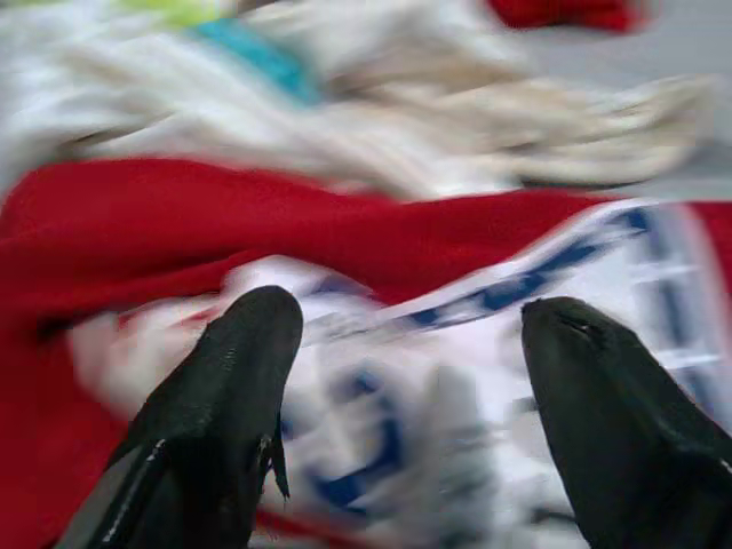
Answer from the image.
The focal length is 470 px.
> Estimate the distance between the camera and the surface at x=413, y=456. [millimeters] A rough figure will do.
About 125 millimetres
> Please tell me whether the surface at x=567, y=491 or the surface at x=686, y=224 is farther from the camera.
The surface at x=686, y=224
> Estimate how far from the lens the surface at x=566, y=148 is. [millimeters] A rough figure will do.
About 271 millimetres
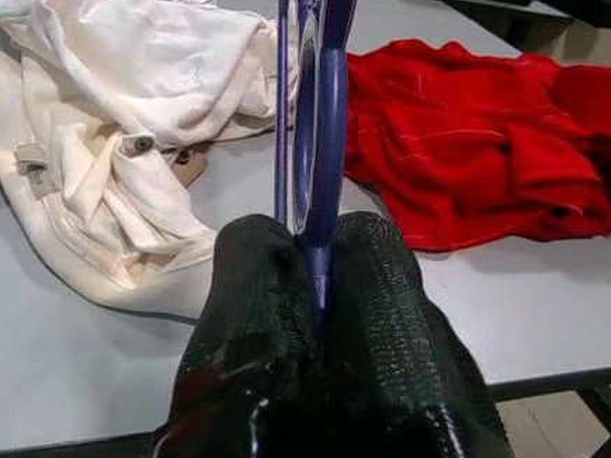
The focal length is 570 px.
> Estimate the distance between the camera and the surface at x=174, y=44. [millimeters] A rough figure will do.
About 376 millimetres
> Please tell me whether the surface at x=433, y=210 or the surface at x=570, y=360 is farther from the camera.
The surface at x=433, y=210
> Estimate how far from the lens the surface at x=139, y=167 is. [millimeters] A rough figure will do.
About 305 millimetres
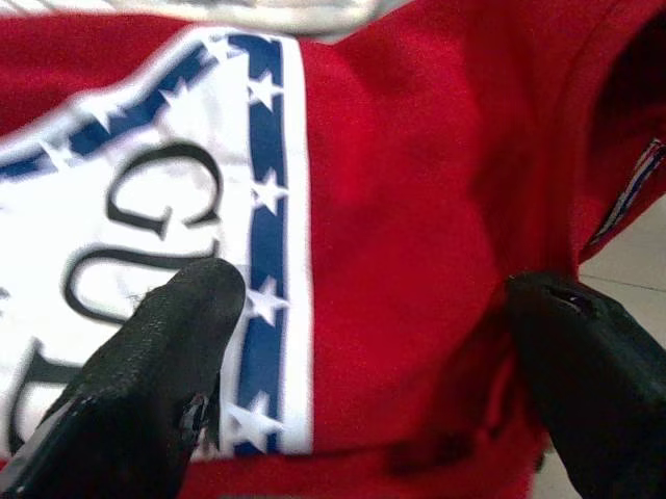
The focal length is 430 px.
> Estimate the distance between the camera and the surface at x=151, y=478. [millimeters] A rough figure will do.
About 64 millimetres
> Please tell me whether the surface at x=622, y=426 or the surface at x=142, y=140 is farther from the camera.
The surface at x=142, y=140
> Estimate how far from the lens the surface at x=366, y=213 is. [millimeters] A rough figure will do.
About 113 millimetres
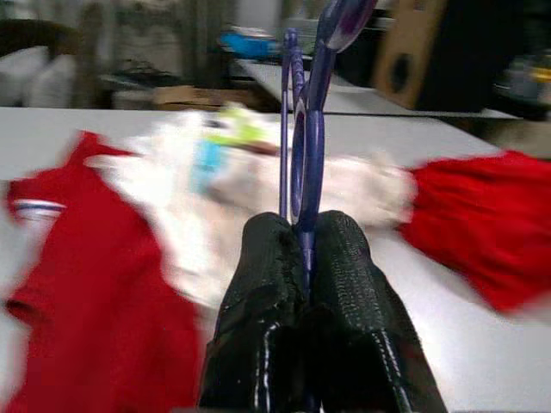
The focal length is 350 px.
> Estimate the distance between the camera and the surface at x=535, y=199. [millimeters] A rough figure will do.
About 381 millimetres
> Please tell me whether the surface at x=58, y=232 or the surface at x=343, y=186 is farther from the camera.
The surface at x=343, y=186
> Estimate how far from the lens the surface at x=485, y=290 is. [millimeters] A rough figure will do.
About 341 millimetres
